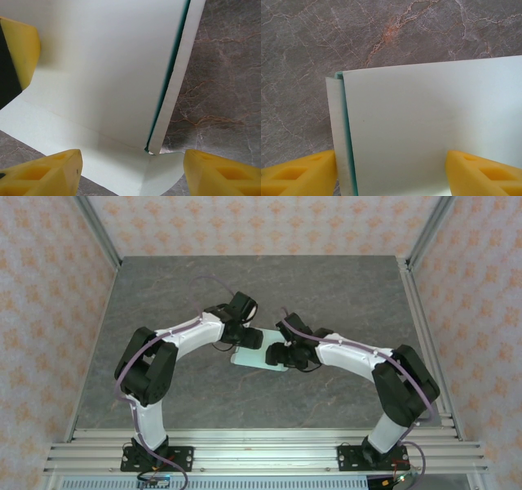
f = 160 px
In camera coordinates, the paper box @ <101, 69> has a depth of 9.3cm.
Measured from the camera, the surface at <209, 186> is 6.5cm away.
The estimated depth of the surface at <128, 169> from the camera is 9.3cm.
